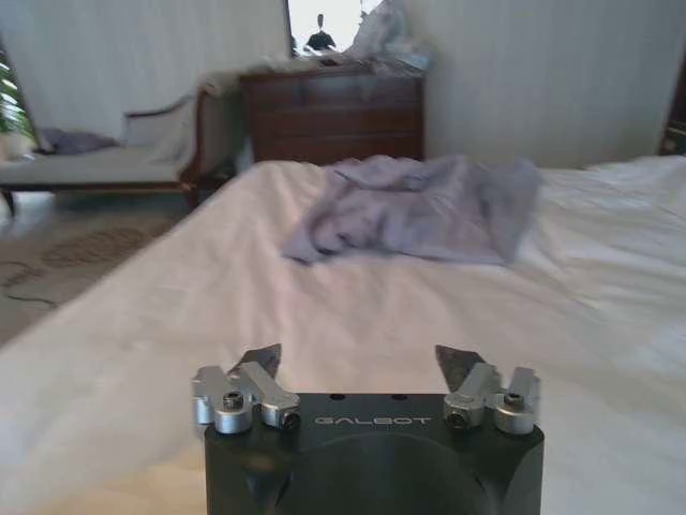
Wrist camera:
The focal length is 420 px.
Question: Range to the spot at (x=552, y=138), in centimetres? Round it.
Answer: Maybe 290 cm.

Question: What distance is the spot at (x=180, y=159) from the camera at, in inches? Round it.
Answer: I'd say 107 in.

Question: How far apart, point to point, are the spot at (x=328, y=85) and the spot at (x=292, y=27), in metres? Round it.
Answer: It comes to 0.65 m.

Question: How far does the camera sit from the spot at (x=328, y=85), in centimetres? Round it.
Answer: Close to 256 cm.

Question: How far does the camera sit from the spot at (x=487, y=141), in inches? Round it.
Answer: The camera is 118 in from the spot at (x=487, y=141).

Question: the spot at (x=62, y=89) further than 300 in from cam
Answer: No.

